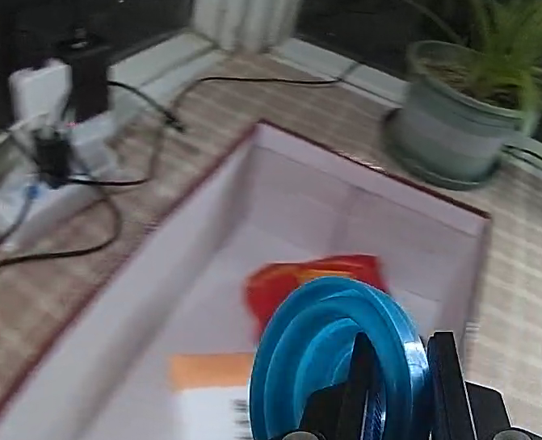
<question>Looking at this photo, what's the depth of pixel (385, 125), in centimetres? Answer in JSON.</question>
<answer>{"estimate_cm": 57.0}</answer>
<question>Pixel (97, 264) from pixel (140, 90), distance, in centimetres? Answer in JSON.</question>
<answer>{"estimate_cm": 25.2}</answer>
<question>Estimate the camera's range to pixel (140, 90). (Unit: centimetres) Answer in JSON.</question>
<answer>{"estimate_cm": 54.8}</answer>
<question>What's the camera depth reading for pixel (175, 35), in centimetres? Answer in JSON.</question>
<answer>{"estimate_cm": 62.5}</answer>
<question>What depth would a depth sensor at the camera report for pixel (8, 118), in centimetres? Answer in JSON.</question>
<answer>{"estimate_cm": 36.7}</answer>
